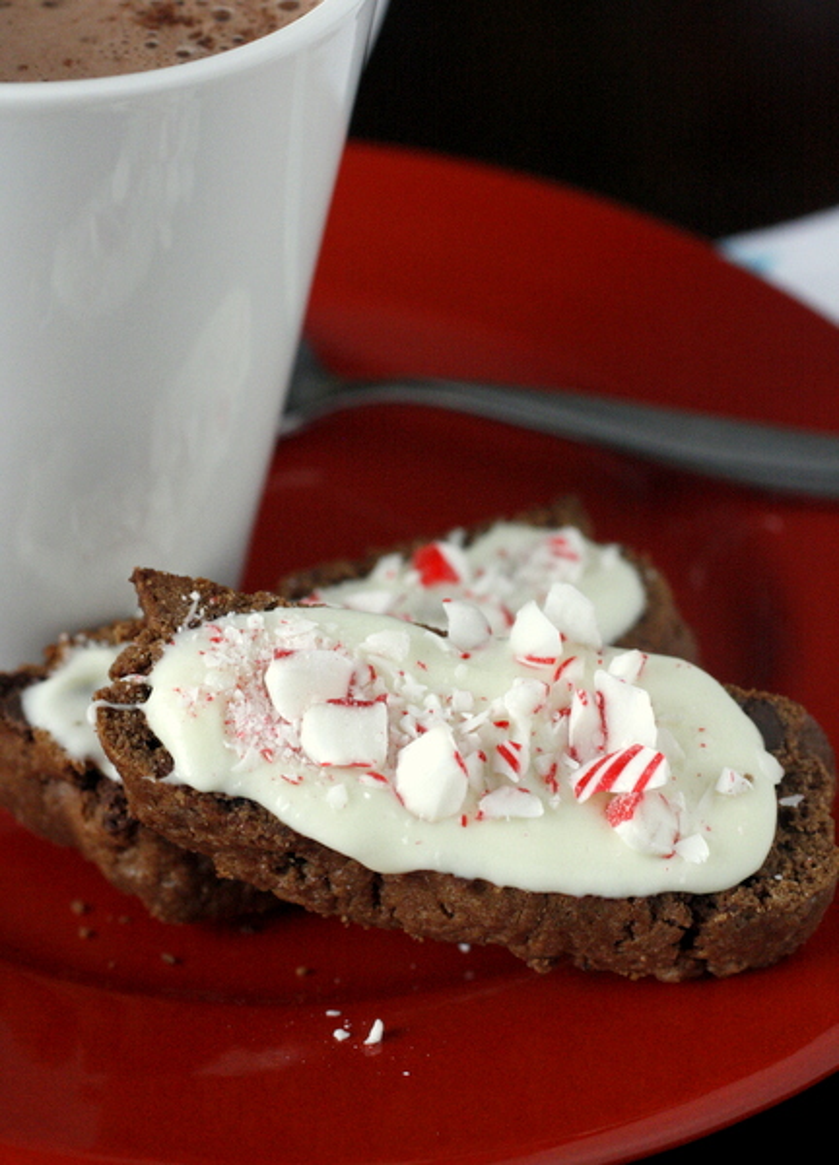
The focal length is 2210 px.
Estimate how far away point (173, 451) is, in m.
0.312
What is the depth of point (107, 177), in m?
0.268
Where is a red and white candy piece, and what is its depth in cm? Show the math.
Location: (432, 775)
Opposite edges: (432, 729), (432, 820)
Size in pixels = 820 - 729 = 91 px
Real size: about 1.1 cm
Depth = focal length * real size / size in pixels = 2210 * 1.1 / 91 = 26.7 cm
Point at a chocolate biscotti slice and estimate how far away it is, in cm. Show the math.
Location: (507, 577)
Opposite edges: (278, 581), (671, 589)
Size in pixels = sqrt((671 - 278)^2 + (589 - 581)^2) = 393 px
Real size: about 6.1 cm
Depth = focal length * real size / size in pixels = 2210 * 6.1 / 393 = 34.3 cm
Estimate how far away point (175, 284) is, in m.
0.287
